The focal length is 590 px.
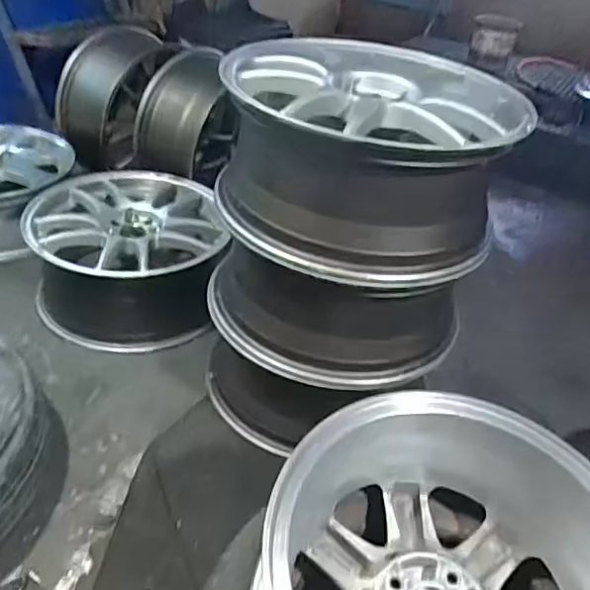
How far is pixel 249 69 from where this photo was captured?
2.949 ft

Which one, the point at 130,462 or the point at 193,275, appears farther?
the point at 193,275

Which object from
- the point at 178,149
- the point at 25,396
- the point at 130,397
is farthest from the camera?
the point at 178,149

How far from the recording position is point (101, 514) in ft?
3.095

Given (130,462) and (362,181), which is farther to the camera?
(130,462)

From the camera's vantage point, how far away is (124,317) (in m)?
1.336

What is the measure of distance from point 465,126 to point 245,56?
370 millimetres

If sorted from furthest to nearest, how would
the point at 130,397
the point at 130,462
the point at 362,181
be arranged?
1. the point at 130,397
2. the point at 130,462
3. the point at 362,181

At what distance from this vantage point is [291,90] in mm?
885

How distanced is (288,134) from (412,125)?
0.176m

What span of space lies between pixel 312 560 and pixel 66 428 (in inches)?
22.60

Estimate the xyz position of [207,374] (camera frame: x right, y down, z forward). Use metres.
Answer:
(-0.178, 0.162, 1.200)

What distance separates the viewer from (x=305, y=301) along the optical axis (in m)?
1.003

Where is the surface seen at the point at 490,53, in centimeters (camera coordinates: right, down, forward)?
(87.6, -108.0, 264.6)

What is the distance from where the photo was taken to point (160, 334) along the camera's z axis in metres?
1.338

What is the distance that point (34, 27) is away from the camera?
1.819 metres

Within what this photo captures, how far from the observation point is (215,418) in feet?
3.676

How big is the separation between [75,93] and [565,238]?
169.0 centimetres

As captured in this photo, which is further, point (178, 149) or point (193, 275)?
point (178, 149)

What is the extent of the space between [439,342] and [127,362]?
0.630 meters

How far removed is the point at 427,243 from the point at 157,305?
69.7 cm

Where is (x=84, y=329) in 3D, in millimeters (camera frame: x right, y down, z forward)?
(-471, 76, 1323)

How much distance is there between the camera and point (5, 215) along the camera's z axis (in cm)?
147.7
